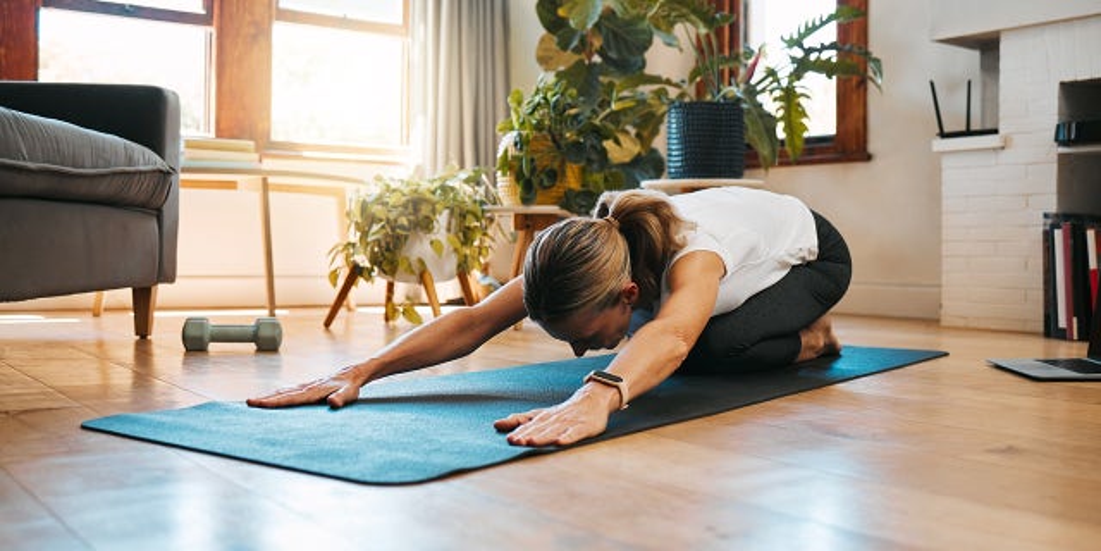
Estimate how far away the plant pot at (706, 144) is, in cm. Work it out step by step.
Endpoints: (665, 140), (745, 140)
Real size ≈ 28.0 cm
Apparent size = 745 − 665 = 80 px
Focal length ≈ 1030 px
Depth = focal length × real size ÷ apparent size = 1030 × 28.0 ÷ 80 = 360.5 cm
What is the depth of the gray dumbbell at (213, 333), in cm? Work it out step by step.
Endpoints: (181, 334), (282, 334)
Real size ≈ 26.6 cm
Apparent size = 282 − 181 = 101 px
Depth = focal length × real size ÷ apparent size = 1030 × 26.6 ÷ 101 = 271.3 cm
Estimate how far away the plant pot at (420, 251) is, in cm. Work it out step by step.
Endpoints: (382, 276), (455, 276)
Real size ≈ 25.8 cm
Apparent size = 455 − 382 = 73 px
Depth = focal length × real size ÷ apparent size = 1030 × 25.8 ÷ 73 = 364.0 cm
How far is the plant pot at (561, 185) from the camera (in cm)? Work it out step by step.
Endpoints: (537, 205), (578, 165)
Real size ≈ 20.7 cm
Apparent size = √((578 − 537)² + (205 − 165)²) = 57 px
Depth = focal length × real size ÷ apparent size = 1030 × 20.7 ÷ 57 = 374.1 cm
